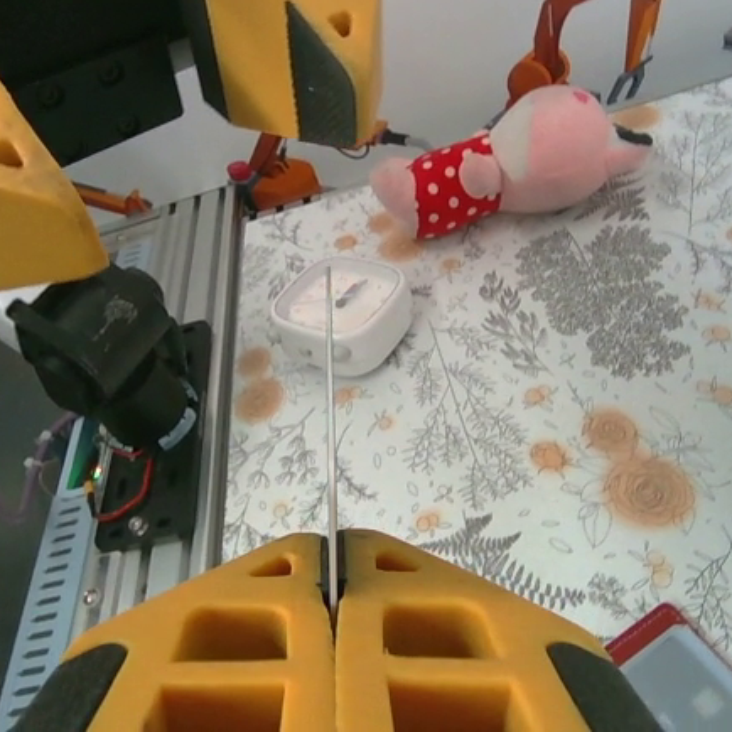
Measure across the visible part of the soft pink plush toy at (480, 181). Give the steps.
True size ≈ 16.8 cm
Opposite edges: (399, 220), (609, 121)
Apparent size = √((609 - 399)² + (220 - 121)²) = 232 px
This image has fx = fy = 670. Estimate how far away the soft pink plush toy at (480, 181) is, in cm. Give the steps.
Distance = focal length × true size / apparent size = 670 × 16.8 / 232 = 48.5 cm
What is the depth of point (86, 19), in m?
0.157
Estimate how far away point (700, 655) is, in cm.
29.7
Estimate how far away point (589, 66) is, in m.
0.660
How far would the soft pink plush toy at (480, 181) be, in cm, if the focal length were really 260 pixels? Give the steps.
Distance = focal length × true size / apparent size = 260 × 16.8 / 232 = 18.8 cm
